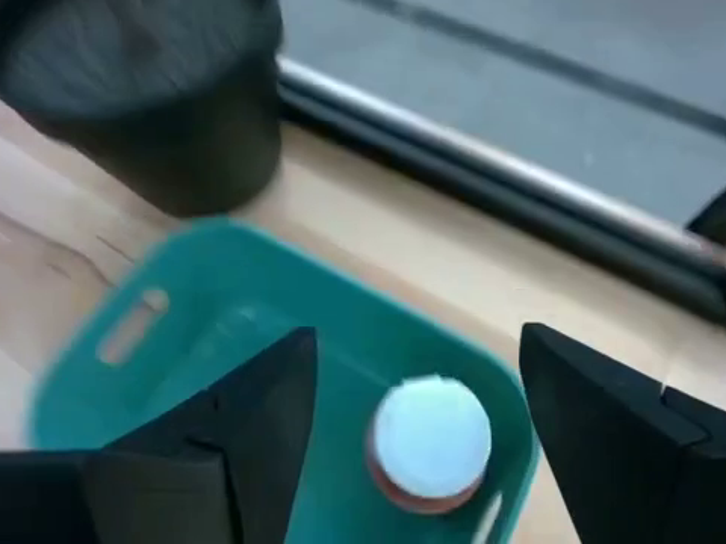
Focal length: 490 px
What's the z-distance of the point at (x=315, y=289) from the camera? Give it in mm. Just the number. 197
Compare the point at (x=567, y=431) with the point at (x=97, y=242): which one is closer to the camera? point at (x=567, y=431)
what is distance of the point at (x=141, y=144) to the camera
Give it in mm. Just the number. 189
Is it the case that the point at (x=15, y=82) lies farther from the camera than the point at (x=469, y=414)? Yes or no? Yes.
